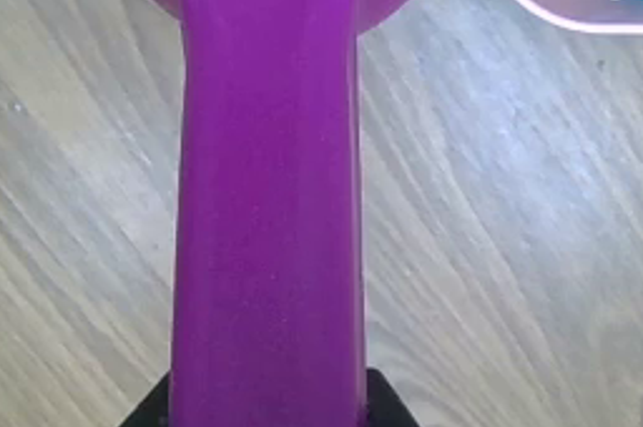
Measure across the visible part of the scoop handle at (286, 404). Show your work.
Actual size: about 2.1 cm
Endpoints: (171, 407), (362, 403)
Apparent size = sqrt((362 - 171)^2 + (407 - 403)^2) = 191 px
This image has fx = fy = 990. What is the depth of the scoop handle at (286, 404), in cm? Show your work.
Distance = focal length * actual size / apparent size = 990 * 2.1 / 191 = 10.9 cm
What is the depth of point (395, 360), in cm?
33.1
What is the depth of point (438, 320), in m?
0.326
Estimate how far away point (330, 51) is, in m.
0.125
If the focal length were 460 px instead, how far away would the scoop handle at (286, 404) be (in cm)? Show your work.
Distance = focal length * actual size / apparent size = 460 * 2.1 / 191 = 5.1 cm
